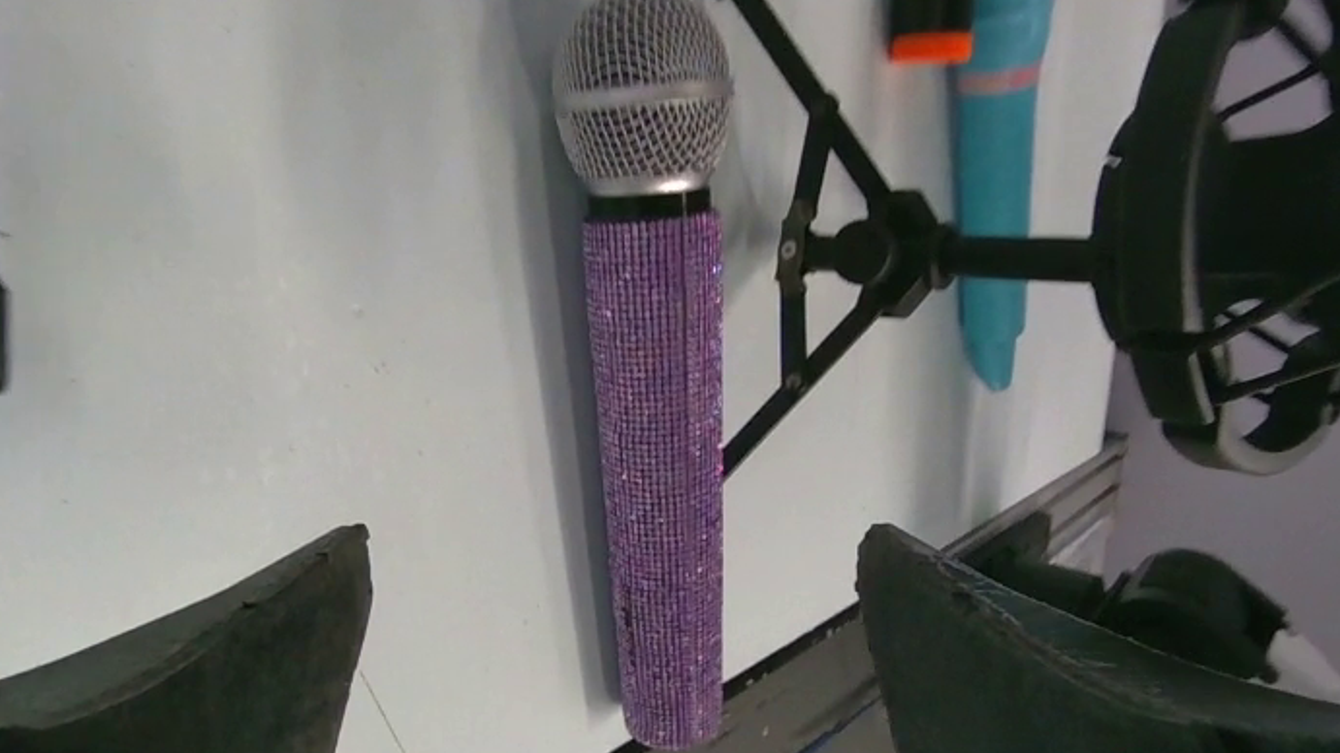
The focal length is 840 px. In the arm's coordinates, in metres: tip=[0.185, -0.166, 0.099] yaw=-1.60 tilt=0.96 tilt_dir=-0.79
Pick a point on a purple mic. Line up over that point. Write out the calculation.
Purple mic: at (656, 420)
Spot straight below the gripper: (353, 451)
Offset right in the picture ≈ 0.083 m
Offset up in the picture ≈ 0.000 m
Picture right, in the arm's axes = (cos(yaw), sin(yaw)) = (cos(-1.60), sin(-1.60)) = (-0.029, -1.000)
Picture up, in the arm's axes = (-sin(yaw), cos(yaw)) = (1.000, -0.029)
Move = offset right × picture right + offset up × picture up = 0.083 × (-0.029, -1.000) + 0.000 × (1.000, -0.029) = (-0.002, -0.083) m
Target = tip + move = (0.185, -0.166) + (-0.002, -0.083) = (0.183, -0.249) m
Distance to move = √((-0.002)² + (-0.083)²) = 0.083 m
Lined up to begin with (within 0.02 m)? 0.083 ≥ 0.02, so no
